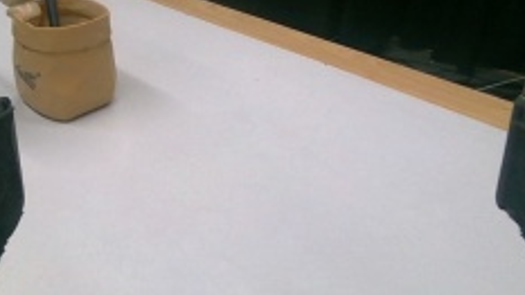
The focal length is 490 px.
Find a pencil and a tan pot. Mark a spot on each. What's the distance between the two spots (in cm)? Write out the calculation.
Pencil: at (50, 7), depth: about 38.8 cm
Tan pot: at (64, 55), depth: about 35.4 cm
Offset in the image plane: about 4.5 cm
Depth offset = 38.8 - 35.4 = 3.4 cm
Total distance = sqrt(offset in the image plane^2 + depth offset^2) = sqrt(4.5^2 + 3.4^2) = 5.6 cm
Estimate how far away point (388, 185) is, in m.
0.320
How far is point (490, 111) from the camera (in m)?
0.447
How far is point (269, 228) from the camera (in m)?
0.282
